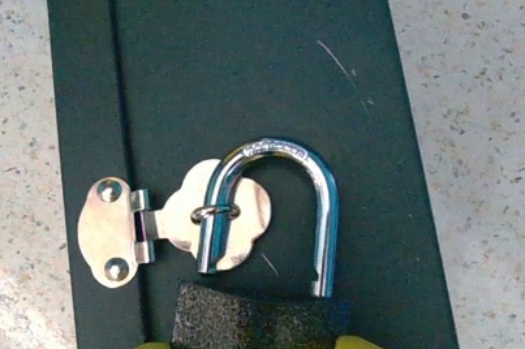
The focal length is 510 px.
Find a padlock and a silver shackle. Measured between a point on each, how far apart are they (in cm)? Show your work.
Padlock: at (246, 319), depth ≈ 9.1 cm
Silver shackle: at (326, 218), depth ≈ 10.5 cm
Offset in the image plane ≈ 2.4 cm
Depth offset = 10.5 - 9.1 = 1.4 cm
Distance = √(offset in the image plane² + depth offset²) = √(2.4² + 1.4²) = 2.8 cm
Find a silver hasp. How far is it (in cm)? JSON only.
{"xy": [120, 231], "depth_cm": 11.2}
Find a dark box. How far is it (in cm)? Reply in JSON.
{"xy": [244, 20], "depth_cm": 11.8}
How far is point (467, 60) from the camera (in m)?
0.23
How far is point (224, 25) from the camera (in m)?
0.12
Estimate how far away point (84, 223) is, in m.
0.11
